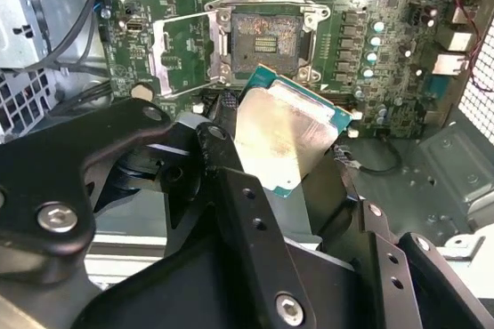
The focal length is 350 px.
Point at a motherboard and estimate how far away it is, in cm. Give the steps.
Position in the image: (360, 24)
Edges: (101, 41), (473, 41)
Span in pixels = 473 - 101 = 372 px
True span: about 30.2 cm
Depth = focal length * true span / span in pixels = 350 * 30.2 / 372 = 28.4 cm
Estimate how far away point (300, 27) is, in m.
0.29
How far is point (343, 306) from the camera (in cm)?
7.7
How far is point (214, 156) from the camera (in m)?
0.10
